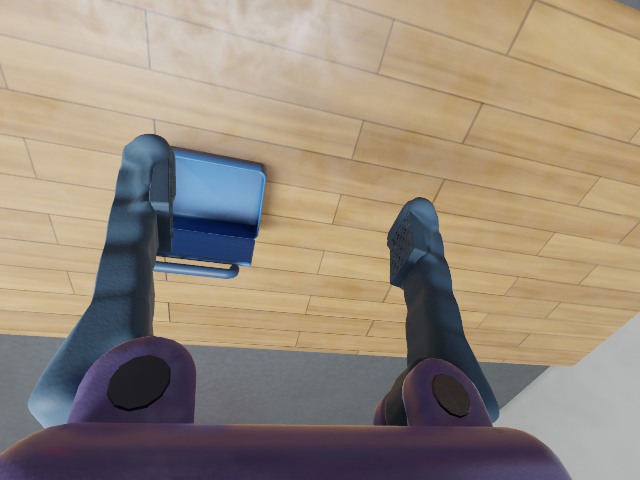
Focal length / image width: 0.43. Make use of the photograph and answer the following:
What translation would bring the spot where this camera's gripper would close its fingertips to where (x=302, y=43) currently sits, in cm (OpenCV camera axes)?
(-1.1, -22.4, 22.5)

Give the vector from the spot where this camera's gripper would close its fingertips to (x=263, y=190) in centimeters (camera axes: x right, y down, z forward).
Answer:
(-7.2, -5.2, 29.0)

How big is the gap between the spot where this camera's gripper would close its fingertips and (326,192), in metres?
0.35

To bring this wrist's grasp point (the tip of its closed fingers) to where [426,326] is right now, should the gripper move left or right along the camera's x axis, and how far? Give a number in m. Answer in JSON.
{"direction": "right", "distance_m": 0.044}

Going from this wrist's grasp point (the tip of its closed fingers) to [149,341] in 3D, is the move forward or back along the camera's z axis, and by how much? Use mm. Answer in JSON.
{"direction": "back", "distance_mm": 78}

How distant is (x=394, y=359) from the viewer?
2.31 metres

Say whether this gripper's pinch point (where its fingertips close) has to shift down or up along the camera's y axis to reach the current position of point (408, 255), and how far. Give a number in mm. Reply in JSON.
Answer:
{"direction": "down", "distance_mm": 27}

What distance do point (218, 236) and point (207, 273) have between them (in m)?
0.13

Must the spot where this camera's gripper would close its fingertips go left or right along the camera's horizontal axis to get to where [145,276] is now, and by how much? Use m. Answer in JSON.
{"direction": "left", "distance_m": 0.031}

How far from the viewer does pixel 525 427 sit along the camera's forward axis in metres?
2.76

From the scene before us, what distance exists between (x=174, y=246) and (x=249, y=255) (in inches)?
3.61

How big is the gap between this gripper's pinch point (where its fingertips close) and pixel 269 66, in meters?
0.32

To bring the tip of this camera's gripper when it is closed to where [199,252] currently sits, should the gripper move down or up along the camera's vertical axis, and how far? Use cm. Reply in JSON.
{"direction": "down", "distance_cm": 3.6}

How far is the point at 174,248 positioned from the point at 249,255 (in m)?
0.09

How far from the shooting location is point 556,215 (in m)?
0.55

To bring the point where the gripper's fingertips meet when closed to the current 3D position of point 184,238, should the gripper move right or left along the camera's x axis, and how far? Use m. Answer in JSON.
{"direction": "left", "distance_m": 0.176}

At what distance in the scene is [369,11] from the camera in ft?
1.14

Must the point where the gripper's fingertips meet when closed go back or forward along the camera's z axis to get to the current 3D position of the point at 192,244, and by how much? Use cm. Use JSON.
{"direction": "forward", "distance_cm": 24.5}

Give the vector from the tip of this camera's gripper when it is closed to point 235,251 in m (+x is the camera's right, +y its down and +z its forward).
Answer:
(-0.101, 0.036, 0.250)

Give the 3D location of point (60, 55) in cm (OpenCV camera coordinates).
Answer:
(-30.9, -22.0, 34.3)
